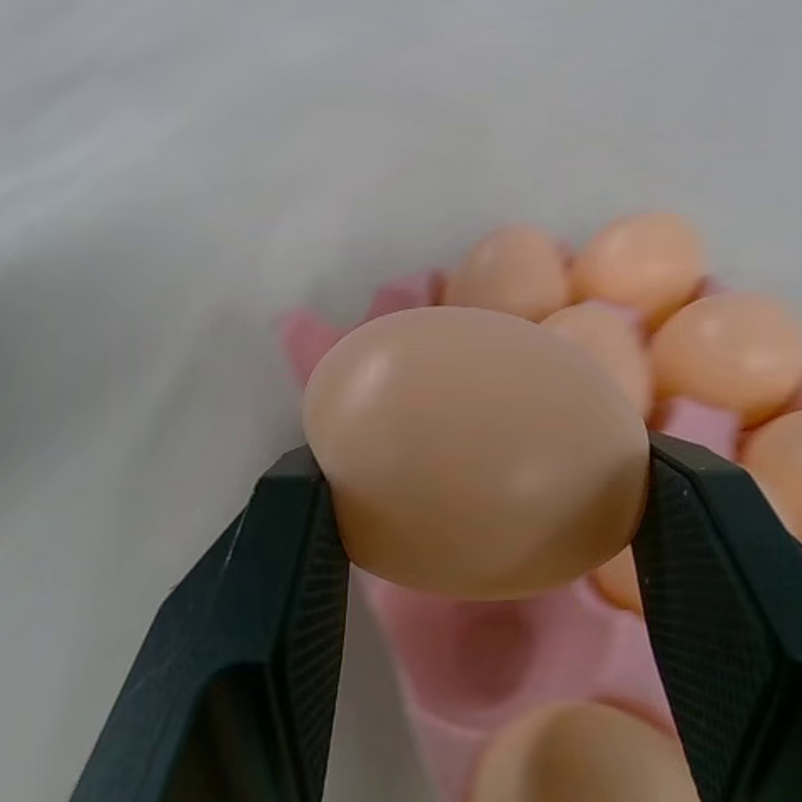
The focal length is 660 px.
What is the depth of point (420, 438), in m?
0.082
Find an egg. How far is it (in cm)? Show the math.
Position in the image: (480, 450)
Edge pixels: (314, 453), (647, 453)
Span in pixels = 647 - 314 = 333 px
Actual span ≈ 4.4 cm
Distance = focal length * actual span / span in pixels = 660 * 4.4 / 333 = 8.7 cm
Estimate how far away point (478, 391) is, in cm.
8.5
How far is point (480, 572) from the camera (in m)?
0.082
